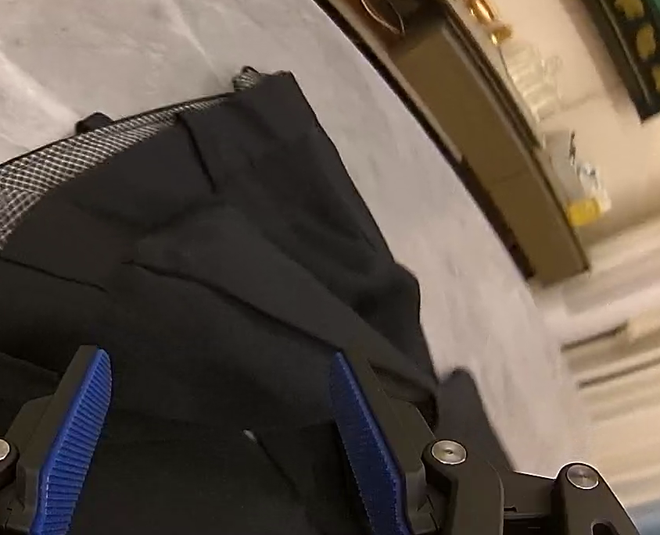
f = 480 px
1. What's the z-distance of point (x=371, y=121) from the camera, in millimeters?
It's roughly 440 millimeters from the lens.
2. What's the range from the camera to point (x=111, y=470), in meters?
About 0.161 meters.
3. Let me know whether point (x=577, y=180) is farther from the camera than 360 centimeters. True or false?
false
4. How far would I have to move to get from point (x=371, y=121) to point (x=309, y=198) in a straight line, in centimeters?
It comes to 19.8 centimeters.
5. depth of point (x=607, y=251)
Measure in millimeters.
Approximately 1860 millimeters.
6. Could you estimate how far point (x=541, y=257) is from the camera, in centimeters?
Close to 185.2 centimeters.
